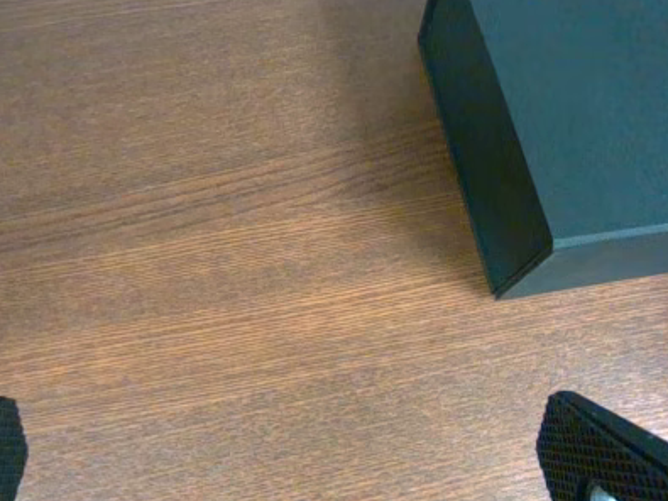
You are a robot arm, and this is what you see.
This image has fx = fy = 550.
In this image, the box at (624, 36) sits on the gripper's right.
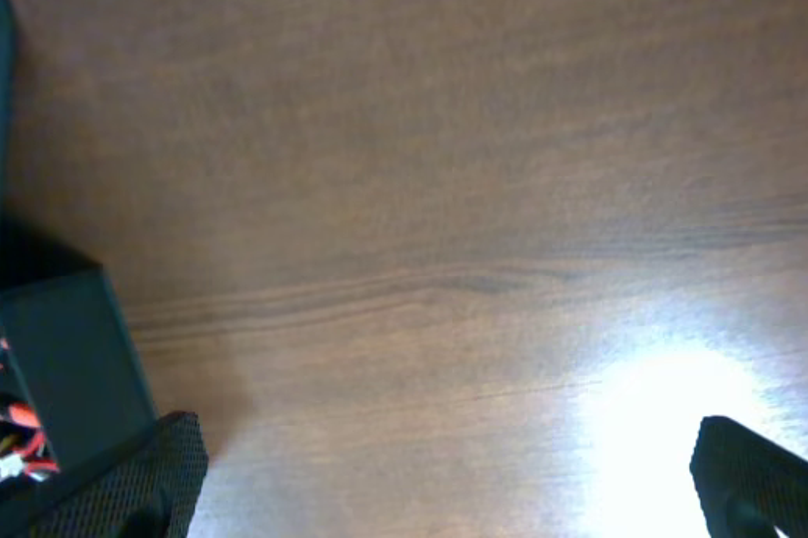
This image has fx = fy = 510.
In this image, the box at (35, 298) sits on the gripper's left.
